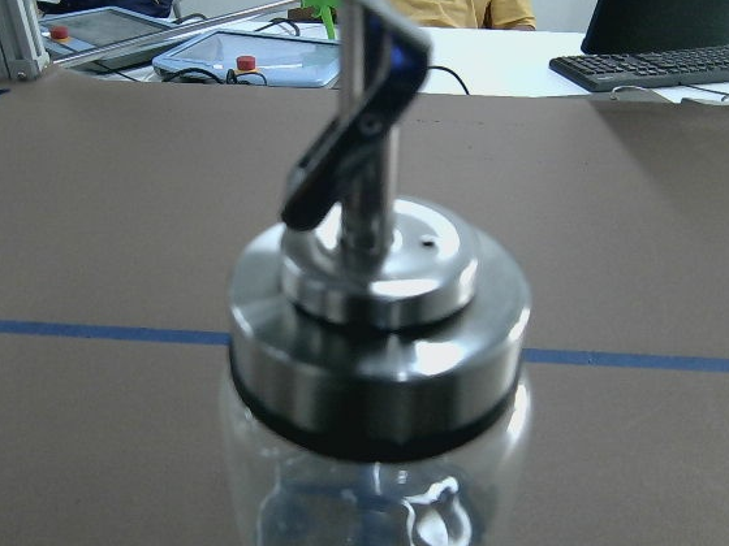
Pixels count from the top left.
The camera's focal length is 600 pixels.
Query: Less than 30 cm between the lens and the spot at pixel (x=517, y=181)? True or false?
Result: False
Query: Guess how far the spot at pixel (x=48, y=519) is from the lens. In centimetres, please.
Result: 24.0
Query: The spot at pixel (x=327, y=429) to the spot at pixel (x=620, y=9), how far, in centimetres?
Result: 69.0
